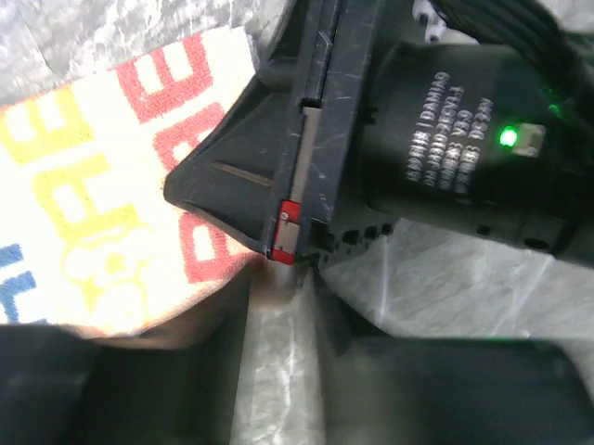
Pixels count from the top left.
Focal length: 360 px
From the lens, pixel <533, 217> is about 8.9 centimeters away.
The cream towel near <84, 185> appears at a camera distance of 18.0 centimeters.
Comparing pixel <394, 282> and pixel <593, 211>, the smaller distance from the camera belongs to pixel <593, 211>.
